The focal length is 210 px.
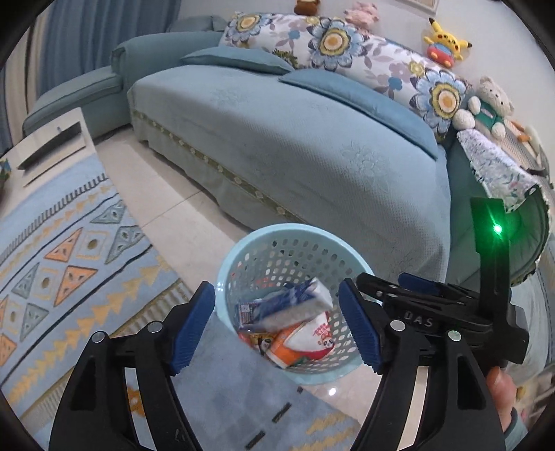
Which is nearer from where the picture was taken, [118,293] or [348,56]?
[118,293]

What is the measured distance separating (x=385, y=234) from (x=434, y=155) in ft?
1.390

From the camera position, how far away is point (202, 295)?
0.331 ft

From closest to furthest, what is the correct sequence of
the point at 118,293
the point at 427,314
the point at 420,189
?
the point at 427,314 < the point at 118,293 < the point at 420,189

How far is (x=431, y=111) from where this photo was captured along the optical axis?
60.6 centimetres

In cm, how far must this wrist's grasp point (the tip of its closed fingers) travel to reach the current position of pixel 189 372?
12.6

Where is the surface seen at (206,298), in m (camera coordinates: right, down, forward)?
(-0.037, 0.036, 0.104)

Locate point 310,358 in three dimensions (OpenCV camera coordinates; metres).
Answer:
(0.060, 0.232, 0.332)

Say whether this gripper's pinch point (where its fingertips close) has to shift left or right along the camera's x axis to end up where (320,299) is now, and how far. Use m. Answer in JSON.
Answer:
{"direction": "right", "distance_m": 0.062}

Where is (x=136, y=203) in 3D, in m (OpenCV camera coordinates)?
(-0.579, -0.107, 0.736)

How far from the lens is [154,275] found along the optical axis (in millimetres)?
203

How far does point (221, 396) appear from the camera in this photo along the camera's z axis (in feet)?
0.471

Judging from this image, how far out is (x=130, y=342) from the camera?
0.065 meters

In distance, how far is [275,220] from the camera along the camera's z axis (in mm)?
631

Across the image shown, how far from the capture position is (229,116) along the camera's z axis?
516 millimetres

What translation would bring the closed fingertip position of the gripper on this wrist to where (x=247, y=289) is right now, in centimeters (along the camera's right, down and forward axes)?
(-6.4, 9.4, 31.3)

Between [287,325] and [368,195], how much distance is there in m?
0.307

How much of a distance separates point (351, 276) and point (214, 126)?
0.547m

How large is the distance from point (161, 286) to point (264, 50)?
1165 millimetres

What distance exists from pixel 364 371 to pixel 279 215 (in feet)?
1.788

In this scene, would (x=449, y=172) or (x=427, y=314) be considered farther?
(x=449, y=172)

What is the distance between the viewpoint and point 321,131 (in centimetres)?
48.2

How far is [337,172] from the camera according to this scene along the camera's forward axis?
1.431 ft

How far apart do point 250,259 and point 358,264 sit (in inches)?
7.65

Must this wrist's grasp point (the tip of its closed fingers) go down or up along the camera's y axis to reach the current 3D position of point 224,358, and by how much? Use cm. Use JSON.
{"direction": "down", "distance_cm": 8.5}

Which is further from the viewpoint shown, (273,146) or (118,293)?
(273,146)

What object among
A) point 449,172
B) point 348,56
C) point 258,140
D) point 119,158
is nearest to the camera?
point 258,140
